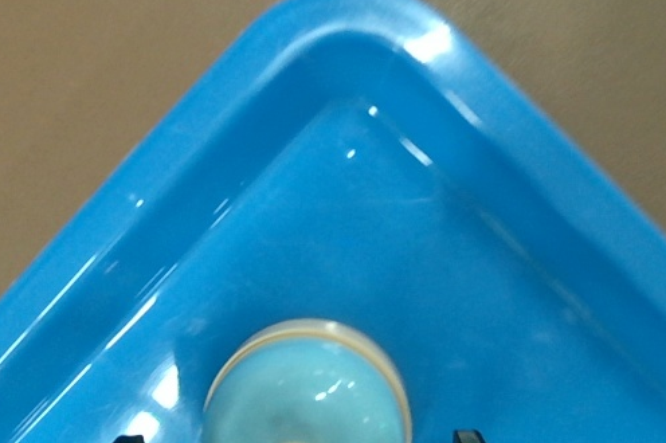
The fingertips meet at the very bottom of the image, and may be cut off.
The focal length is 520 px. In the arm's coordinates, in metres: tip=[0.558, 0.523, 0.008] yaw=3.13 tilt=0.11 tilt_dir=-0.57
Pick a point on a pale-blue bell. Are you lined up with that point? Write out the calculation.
Pale-blue bell: pixel (305, 434)
Where the gripper would land: (300, 442)
Gap right in the image ≈ 0.006 m
Gap up in the image ≈ 0.014 m
Image right, in the arm's axes = (cos(yaw), sin(yaw)) = (cos(3.13), sin(3.13)) = (-1.000, 0.012)
Image up, in the arm's axes = (-sin(yaw), cos(yaw)) = (-0.012, -1.000)
Move = gap right · image right + gap up · image up = 0.006 · (-1.000, 0.012) + 0.014 · (-0.012, -1.000) = (-0.006, -0.014) m
Target = tip + move = (0.558, 0.523) + (-0.006, -0.014) = (0.552, 0.509) m
Length of the move = √((-0.006)² + (-0.014)²) = 0.015 m
Lined up (within 0.02 m)? 0.015 < 0.02, so yes
